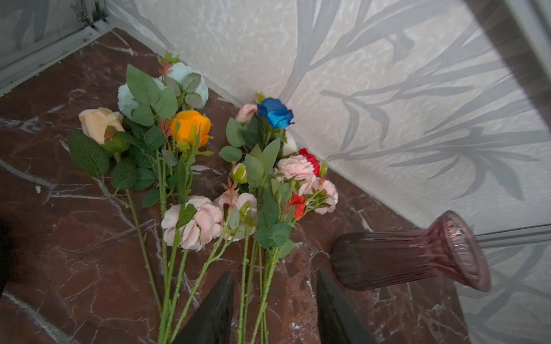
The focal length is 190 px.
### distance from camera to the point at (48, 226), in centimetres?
21.8

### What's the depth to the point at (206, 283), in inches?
10.8

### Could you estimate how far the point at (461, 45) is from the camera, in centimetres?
30.8

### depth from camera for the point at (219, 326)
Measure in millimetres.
73

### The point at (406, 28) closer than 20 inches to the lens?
yes

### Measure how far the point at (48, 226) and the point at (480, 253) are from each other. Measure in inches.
22.2

